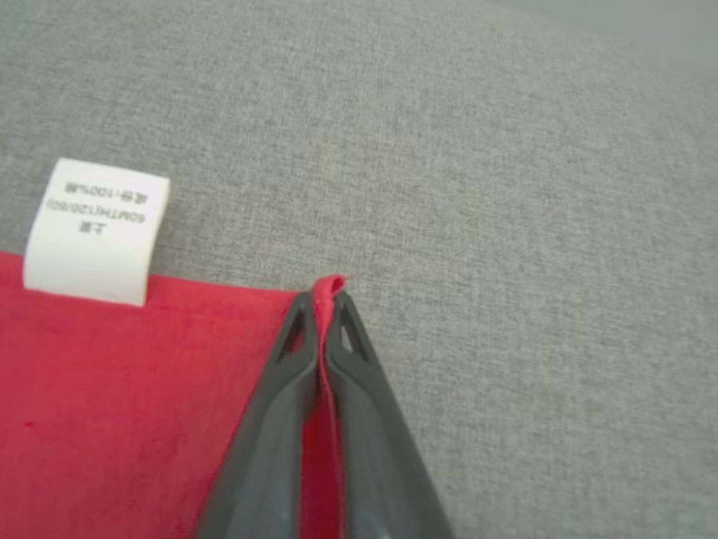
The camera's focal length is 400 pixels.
What's the camera-distance offset of the spot at pixel x=501, y=357 beyond the white care label at x=97, y=231 (millimeters)? Roughly is fine. Reply in plain English.
Answer: Seen from the camera, the spot at pixel x=501, y=357 lies further off than the white care label at x=97, y=231 by about 31 millimeters.
Taking depth into account, what's the distance between the white care label at x=97, y=231 and the spot at pixel x=686, y=61 (millimeters)? Roughly is fine. Reply in plain English.
Answer: distance from the white care label at x=97, y=231 to the spot at pixel x=686, y=61 is roughly 278 millimeters
Is the spot at pixel x=648, y=196 nearer to the point the photo was taken from than the spot at pixel x=283, y=127? (Y/N)
Answer: N
What is the depth separation between the spot at pixel x=241, y=228 and the spot at pixel x=93, y=10, the farther of the two (millimeters)? Roughly is fine. Reply in plain English.
Answer: The difference in camera distance, the spot at pixel x=93, y=10 minus the spot at pixel x=241, y=228, is 22 millimeters.
The spot at pixel x=686, y=61: more than 100 millimeters from the lens or not? (Y/N)
Answer: Y
